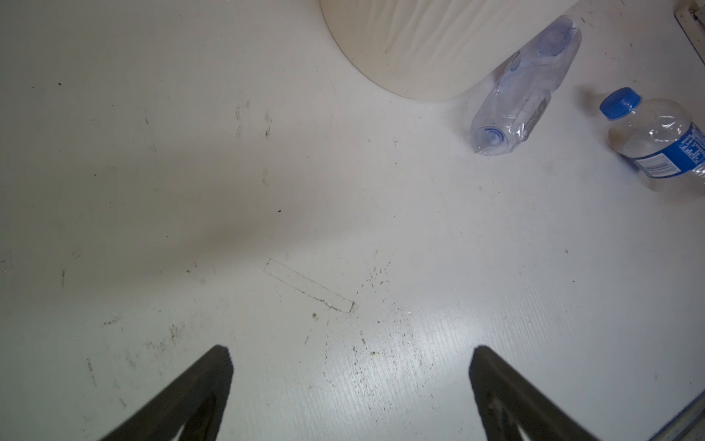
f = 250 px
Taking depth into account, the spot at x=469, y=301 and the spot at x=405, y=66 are 21.9cm apart.
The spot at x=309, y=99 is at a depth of 23.7cm.
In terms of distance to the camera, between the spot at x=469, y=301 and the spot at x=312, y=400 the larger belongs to the spot at x=469, y=301.
